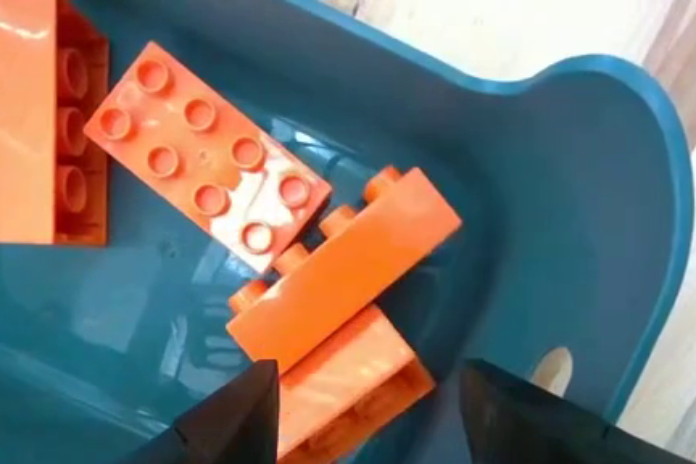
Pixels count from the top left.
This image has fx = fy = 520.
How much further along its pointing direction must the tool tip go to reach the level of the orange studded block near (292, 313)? 30 millimetres.
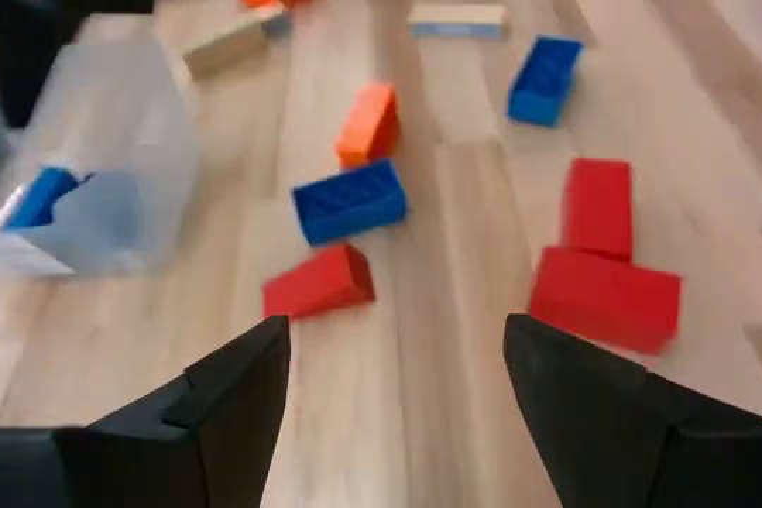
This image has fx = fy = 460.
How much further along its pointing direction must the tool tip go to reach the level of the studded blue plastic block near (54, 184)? 197 millimetres.
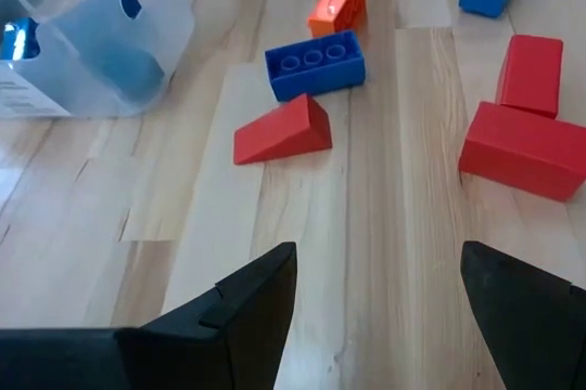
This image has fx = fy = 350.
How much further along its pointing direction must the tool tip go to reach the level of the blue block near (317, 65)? 157 millimetres.
